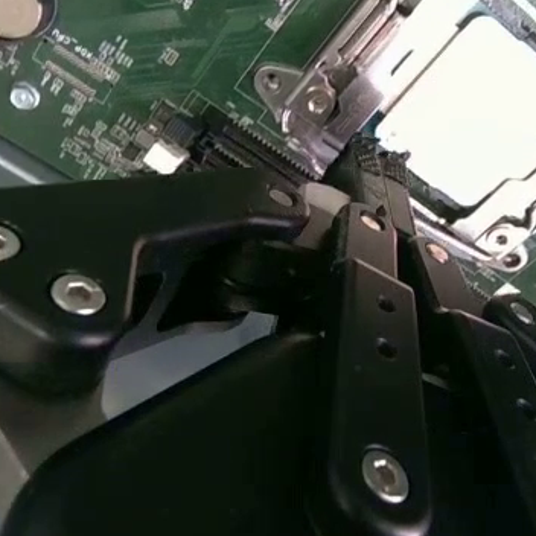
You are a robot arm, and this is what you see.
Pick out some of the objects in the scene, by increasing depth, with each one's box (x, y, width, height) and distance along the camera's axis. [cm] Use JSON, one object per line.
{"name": "silver screw", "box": [362, 449, 48, 55], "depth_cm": 6.3}
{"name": "silver screw", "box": [50, 274, 57, 43], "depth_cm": 7.1}
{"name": "silver screw", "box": [426, 242, 23, 21], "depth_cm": 12.7}
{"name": "silver screw", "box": [9, 82, 32, 29], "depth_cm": 16.6}

